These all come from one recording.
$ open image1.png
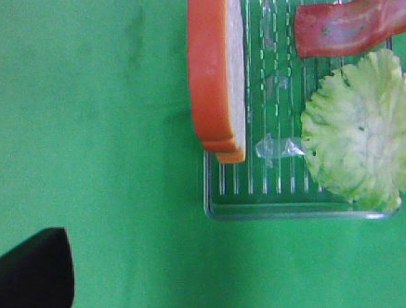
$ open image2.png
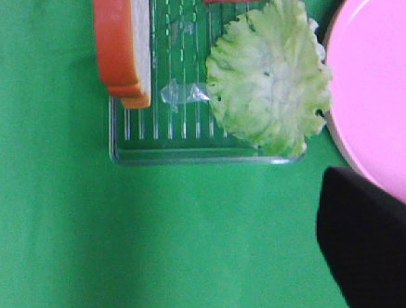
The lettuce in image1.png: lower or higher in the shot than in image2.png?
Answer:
Lower
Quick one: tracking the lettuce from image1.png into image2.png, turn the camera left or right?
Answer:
Left
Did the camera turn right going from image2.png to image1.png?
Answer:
No
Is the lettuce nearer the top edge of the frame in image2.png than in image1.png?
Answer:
Yes
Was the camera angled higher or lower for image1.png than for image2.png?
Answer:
Higher
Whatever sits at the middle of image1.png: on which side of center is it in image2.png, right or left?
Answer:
Left
